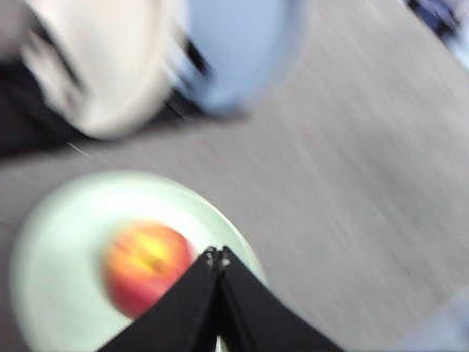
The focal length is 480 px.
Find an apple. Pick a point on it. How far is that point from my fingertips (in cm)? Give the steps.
Where the fingertips would meet: pixel (217, 262), depth ≈ 13.3 cm
Apple: pixel (143, 266), depth ≈ 35.7 cm
Forward = object depth - fingertip depth = 35.7 - 13.3 = 22.4 cm
Right of the fingertips ≈ -5.5 cm
Down from the fingertips ≈ 4.8 cm
Straight-line distance = √(forward² + right² + down²) = √(22.4² + (-5.5)² + 4.8²) = 23.6 cm
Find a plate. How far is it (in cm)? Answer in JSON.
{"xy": [55, 260], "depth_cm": 39.8}
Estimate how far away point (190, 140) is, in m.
0.55
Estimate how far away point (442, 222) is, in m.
0.61
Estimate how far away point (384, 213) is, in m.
0.59
